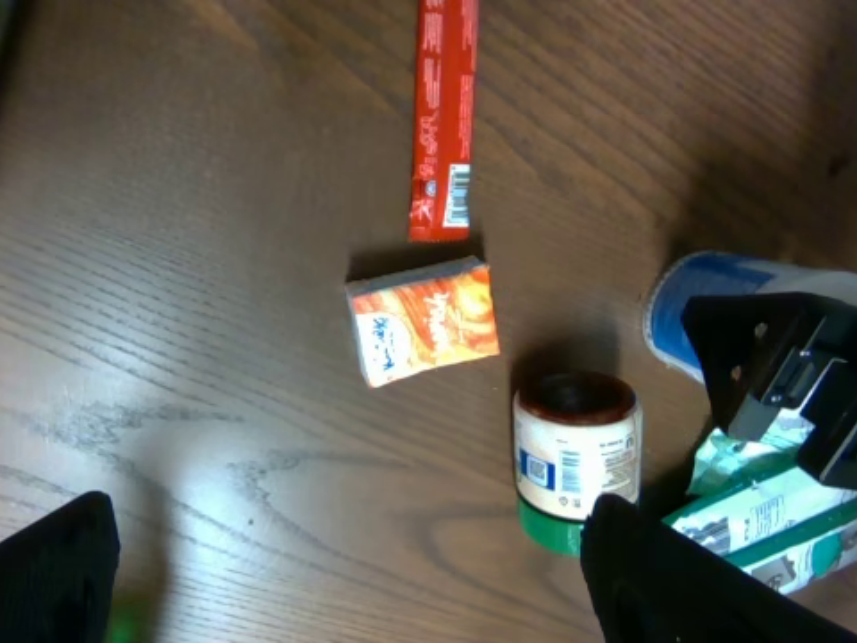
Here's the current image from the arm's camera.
For alignment with the green lid, how should the TCP move sideways and vertically in the tool frame?
Answer: 0.12 meters right and 0.17 meters down, then it's aligned.
From the fingertips, how far forward (along the gripper axis) is the green lid?
Answer: That'd be 0.17 meters.
I need to point straight at the red stick pack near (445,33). How much left/right, how much up/down?
Answer: 0.05 meters right and 0.07 meters up.
In this image, how far are the gripper's fingertips from the orange packet?
Answer: Around 0.21 meters to the orange packet.
Approach-axis distance from fingertips to the red stick pack, please.
Answer: 0.24 meters from the fingertips.
